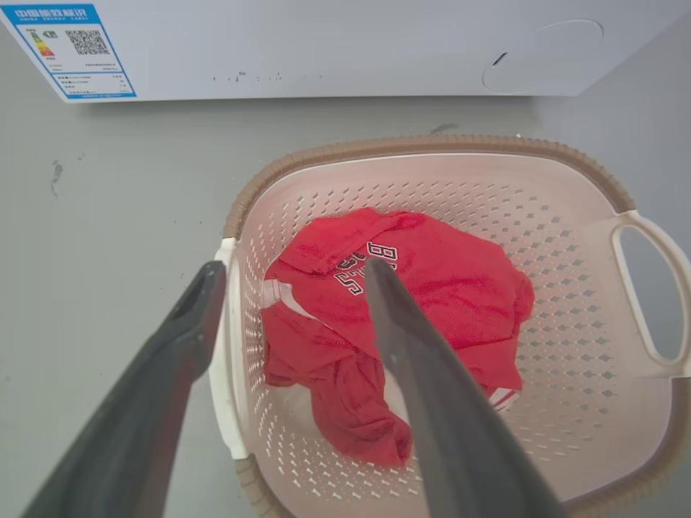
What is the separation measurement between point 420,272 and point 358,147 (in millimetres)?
115

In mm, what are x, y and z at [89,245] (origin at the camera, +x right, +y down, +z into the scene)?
(-275, -14, 349)

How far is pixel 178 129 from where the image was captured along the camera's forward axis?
0.400 metres

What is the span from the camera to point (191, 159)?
0.395m

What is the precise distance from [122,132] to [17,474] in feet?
1.210

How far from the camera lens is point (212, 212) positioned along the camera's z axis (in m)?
0.384

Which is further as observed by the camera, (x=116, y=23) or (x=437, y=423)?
(x=116, y=23)

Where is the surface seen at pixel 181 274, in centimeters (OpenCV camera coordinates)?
(-17.5, 1.7, 36.0)

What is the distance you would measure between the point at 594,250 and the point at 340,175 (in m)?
0.213

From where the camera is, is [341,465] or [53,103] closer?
[341,465]

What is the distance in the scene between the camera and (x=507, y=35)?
0.364 metres

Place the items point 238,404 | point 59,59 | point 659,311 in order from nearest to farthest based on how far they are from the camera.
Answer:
point 238,404 < point 59,59 < point 659,311

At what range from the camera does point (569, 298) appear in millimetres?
326

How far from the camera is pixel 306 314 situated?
0.999 ft

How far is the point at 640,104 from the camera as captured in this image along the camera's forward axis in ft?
1.842

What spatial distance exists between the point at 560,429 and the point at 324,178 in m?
0.273

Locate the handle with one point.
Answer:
(222,360)

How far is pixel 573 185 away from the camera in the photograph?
11.94 inches
